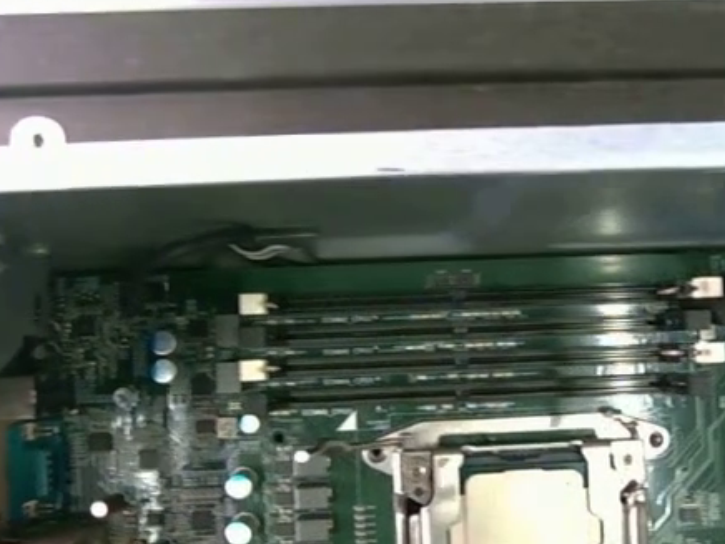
Operator: Can you measure the point at (489, 52) to the small square silvery-tan cpu at (526, 536), in mm? Tell me briefly.
Robot: I get 172 mm.
Operator: Which is farther from the spot the photo was taken from, the point at (443, 168) or the thin silver windowed cpu cover at (433, 536)? Tell me briefly.
Robot: The thin silver windowed cpu cover at (433, 536) is deeper.
Operator: how far is the point at (599, 363) from the thin silver windowed cpu cover at (433, 536) in real life
(in mm) Tell me briefly.
Robot: I get 79 mm.
Operator: distance camera the small square silvery-tan cpu at (526, 536)
(in mm) Tell me briefly.
Robot: It's about 200 mm away.
Operator: I want to know how far the point at (128, 308) is from the camera. (in mm) Tell me briefly.
Robot: Around 221 mm.
Operator: Between the point at (128, 308) and the point at (263, 238), what's the distance, in mm? Tell me briefly.
Robot: They're about 60 mm apart.
